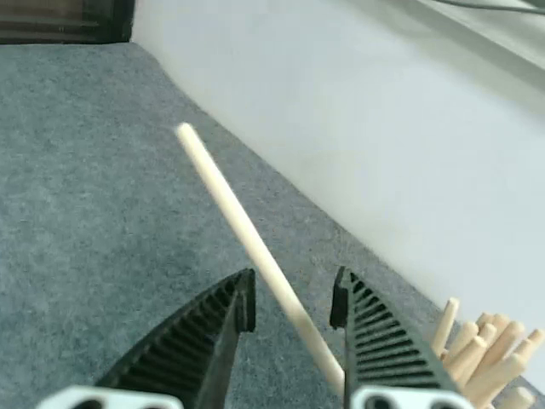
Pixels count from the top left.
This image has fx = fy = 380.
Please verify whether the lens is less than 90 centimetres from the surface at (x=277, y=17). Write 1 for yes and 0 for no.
1
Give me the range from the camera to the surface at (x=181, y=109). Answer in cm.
51.9 centimetres.
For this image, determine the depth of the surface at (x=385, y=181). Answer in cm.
39.8 centimetres.
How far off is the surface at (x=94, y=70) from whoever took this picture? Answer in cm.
51.9 centimetres.
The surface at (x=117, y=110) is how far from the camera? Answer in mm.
471 millimetres.
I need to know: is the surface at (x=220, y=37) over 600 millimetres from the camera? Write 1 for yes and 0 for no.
0
